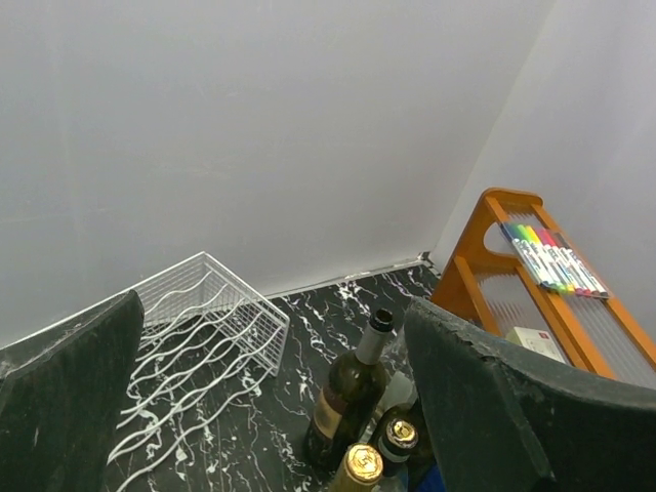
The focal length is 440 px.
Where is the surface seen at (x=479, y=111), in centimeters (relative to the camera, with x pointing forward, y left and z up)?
(93.6, -30.2, 27.3)

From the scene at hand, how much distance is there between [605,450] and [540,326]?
79.0 cm

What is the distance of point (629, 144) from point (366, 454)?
0.713 meters

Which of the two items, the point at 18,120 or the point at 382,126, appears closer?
the point at 18,120

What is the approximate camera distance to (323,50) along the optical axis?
0.676 meters

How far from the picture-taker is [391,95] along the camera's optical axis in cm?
79.7

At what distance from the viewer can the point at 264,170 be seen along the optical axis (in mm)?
751

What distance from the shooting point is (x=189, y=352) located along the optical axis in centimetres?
74.6

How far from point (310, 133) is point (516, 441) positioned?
71.3 centimetres

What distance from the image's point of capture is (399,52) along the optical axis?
749 mm

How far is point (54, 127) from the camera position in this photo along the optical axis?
53.4 cm

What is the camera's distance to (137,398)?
25.77 inches

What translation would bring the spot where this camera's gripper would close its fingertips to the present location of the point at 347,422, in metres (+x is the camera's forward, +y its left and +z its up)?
(0.420, -0.044, -0.206)

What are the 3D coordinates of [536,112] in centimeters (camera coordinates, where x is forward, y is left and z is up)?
(89.7, -39.6, 25.6)

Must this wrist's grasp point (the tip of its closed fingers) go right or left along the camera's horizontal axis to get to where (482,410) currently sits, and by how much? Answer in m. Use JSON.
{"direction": "right", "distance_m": 0.052}

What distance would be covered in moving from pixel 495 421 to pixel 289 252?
0.815m

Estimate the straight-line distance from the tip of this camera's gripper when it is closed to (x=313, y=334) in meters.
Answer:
0.719

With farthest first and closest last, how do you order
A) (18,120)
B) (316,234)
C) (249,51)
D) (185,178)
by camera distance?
(316,234)
(185,178)
(249,51)
(18,120)

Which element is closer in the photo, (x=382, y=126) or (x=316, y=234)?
(x=382, y=126)

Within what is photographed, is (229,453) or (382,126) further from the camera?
(382,126)

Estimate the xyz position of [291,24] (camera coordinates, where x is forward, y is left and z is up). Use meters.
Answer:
(0.625, 0.053, 0.314)

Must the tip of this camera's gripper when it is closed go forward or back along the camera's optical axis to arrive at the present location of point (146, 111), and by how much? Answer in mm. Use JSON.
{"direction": "forward", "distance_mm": 438}

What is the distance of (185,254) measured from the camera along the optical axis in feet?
2.505

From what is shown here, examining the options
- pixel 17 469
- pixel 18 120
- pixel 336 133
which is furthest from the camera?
pixel 336 133

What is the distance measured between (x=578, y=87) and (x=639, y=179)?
19.0 cm

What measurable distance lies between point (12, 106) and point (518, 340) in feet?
2.473

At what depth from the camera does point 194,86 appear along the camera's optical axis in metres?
0.604
